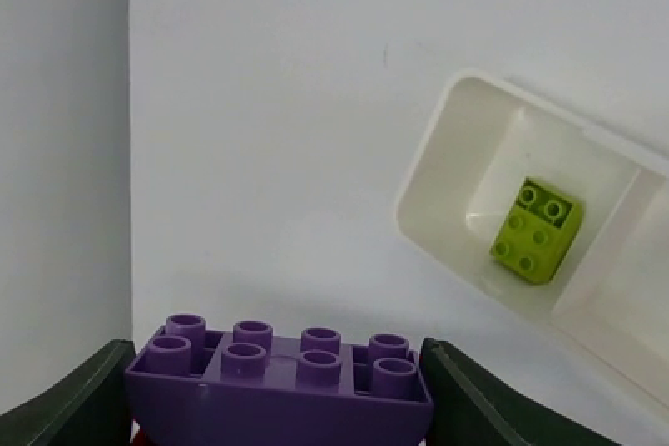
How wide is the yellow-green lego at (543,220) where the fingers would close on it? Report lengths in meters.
I'd estimate 0.036 m.
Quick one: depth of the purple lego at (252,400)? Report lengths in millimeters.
I'd say 128 mm.
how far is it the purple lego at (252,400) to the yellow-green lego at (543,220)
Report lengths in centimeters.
25.9 cm or so.
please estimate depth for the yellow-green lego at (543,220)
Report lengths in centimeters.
It's about 34.1 cm away.
